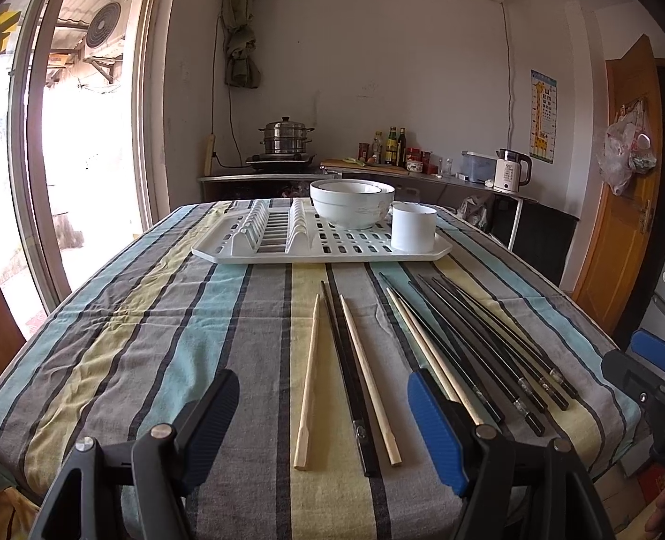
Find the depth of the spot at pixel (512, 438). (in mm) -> 148 millimetres or so.
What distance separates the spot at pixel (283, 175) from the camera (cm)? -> It's roughly 135.0 centimetres from the lens.
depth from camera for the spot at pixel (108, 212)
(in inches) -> I'd say 73.1 inches.
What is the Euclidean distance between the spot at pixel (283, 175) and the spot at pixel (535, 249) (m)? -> Roughly 1.696 metres.
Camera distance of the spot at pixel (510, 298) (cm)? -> It's about 33.1 centimetres away.
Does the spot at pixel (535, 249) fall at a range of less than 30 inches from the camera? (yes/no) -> No.
